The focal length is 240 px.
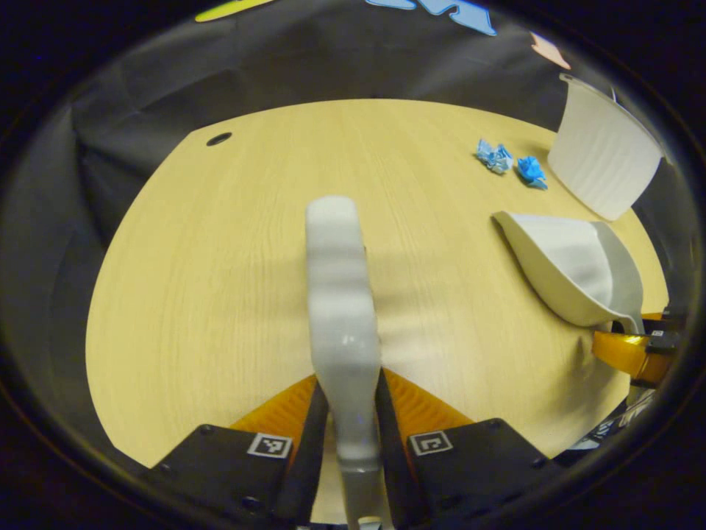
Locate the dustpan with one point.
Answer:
(575, 269)

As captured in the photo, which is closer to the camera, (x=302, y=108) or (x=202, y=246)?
(x=202, y=246)

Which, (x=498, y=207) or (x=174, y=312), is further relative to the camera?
(x=498, y=207)

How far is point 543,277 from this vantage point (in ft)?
0.518

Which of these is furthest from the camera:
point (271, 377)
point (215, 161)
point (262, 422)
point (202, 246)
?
point (215, 161)

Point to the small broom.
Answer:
(340, 294)

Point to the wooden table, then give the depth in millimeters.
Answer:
(208, 280), 193 millimeters

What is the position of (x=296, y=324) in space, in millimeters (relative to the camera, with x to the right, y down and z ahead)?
(-44, 52, 172)

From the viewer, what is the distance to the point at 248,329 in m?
0.169

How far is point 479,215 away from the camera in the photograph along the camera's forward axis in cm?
23.0

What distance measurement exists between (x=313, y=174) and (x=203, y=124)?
0.467 m

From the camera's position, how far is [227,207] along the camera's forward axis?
24.2 cm

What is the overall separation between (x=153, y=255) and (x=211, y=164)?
197 millimetres

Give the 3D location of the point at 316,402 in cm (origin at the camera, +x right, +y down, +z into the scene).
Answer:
(-1.8, 7.9, 10.0)

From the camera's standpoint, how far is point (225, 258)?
20.6cm

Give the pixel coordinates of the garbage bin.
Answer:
(601, 157)

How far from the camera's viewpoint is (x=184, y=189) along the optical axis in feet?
0.891

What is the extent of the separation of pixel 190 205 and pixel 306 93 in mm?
428

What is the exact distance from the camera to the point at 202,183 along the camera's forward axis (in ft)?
0.902

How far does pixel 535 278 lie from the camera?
0.553ft

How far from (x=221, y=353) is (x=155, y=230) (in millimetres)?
221
